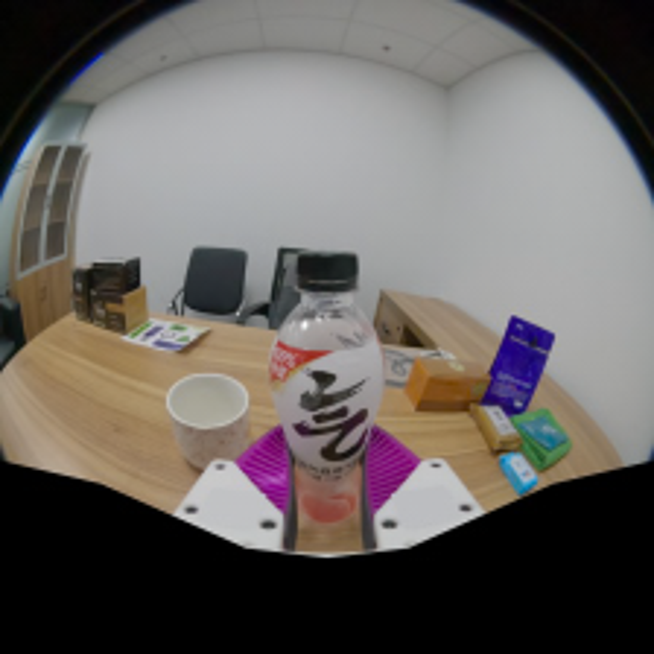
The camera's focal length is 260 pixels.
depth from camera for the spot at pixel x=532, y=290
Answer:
Approximately 31.0 inches.
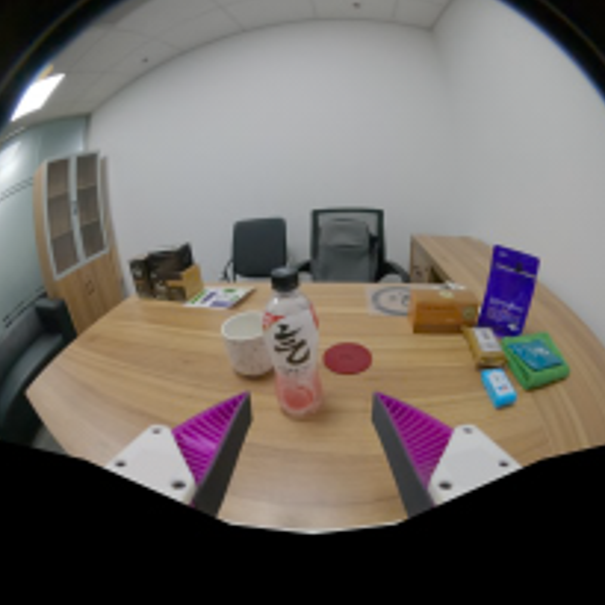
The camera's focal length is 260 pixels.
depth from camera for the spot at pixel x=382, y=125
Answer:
Approximately 54.7 inches.
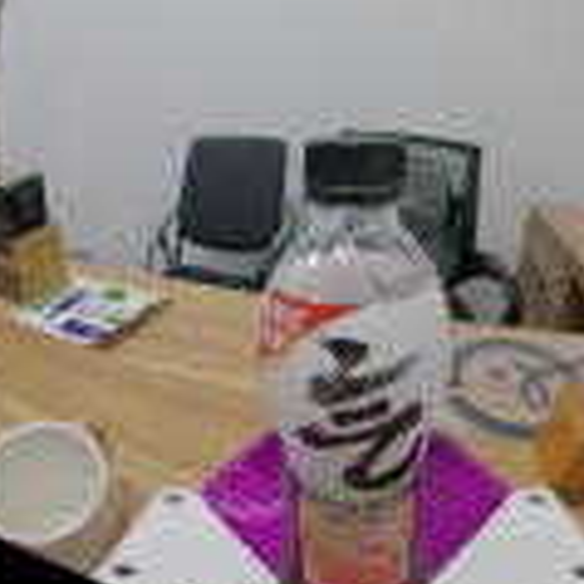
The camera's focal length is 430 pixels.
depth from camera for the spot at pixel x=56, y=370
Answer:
Approximately 15.9 inches.
